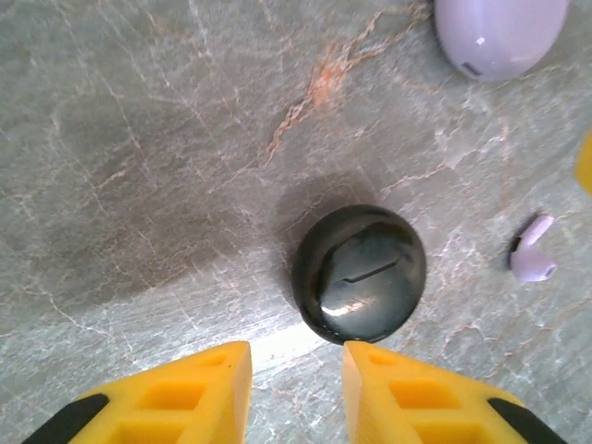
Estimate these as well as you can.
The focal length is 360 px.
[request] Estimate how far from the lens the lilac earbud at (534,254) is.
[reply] 16.2 cm
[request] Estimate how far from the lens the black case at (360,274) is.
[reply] 11.5 cm
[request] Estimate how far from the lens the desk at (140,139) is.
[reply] 10.3 cm
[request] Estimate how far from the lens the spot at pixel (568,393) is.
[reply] 21.0 cm
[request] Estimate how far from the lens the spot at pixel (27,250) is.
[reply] 9.8 cm
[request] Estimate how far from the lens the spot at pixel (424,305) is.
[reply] 15.5 cm
